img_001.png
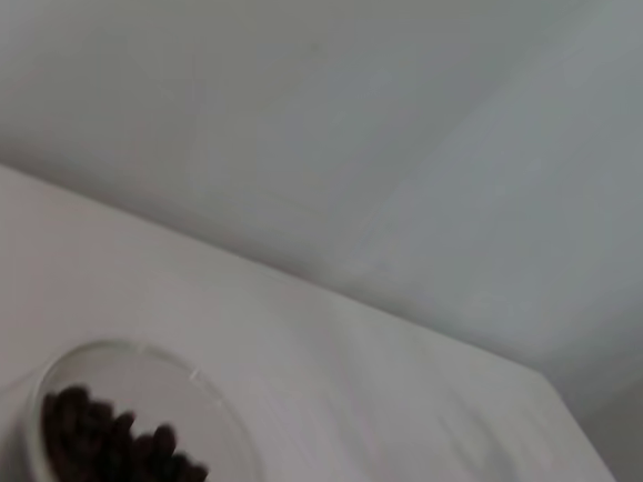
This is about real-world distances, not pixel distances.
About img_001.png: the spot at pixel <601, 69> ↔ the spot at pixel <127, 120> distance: 34.2 cm
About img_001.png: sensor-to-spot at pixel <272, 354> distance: 43.2 cm
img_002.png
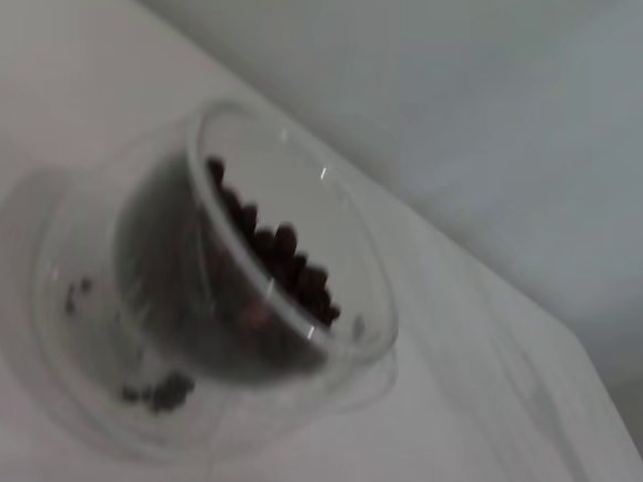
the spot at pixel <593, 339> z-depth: 91.7 cm
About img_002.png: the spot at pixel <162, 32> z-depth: 36.2 cm
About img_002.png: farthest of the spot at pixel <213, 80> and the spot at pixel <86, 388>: The spot at pixel <213, 80>
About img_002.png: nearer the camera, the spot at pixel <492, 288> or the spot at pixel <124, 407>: The spot at pixel <124, 407>
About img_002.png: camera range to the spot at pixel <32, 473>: 16.9 cm
